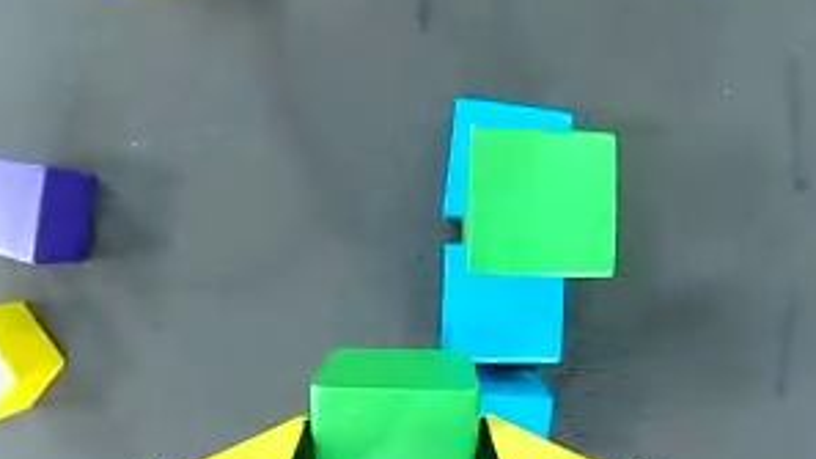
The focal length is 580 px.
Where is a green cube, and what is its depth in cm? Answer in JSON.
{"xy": [542, 204], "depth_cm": 11.2}
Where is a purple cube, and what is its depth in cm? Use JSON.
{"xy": [34, 207], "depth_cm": 14.8}
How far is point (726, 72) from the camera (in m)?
0.17
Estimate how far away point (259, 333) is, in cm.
17.2
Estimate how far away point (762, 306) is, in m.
0.16
